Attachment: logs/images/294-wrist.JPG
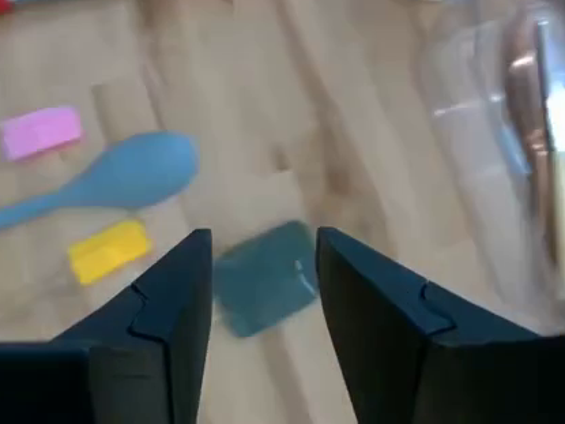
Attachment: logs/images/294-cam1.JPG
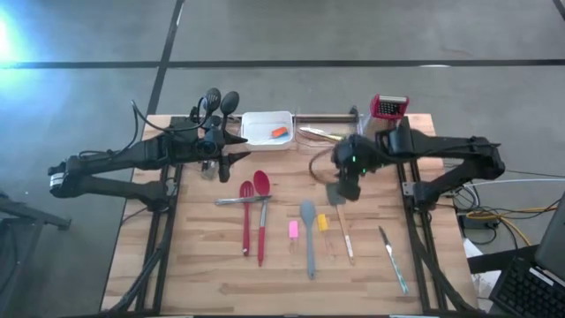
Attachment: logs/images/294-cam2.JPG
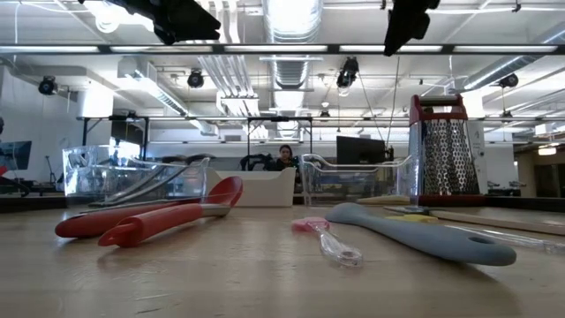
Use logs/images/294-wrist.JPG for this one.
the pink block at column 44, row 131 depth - 0.342 m
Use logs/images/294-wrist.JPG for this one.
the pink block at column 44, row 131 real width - 0.032 m
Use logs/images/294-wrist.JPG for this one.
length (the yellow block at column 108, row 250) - 0.060 m
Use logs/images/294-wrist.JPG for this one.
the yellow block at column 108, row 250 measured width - 0.031 m
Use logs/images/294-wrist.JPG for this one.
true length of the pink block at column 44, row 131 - 0.062 m
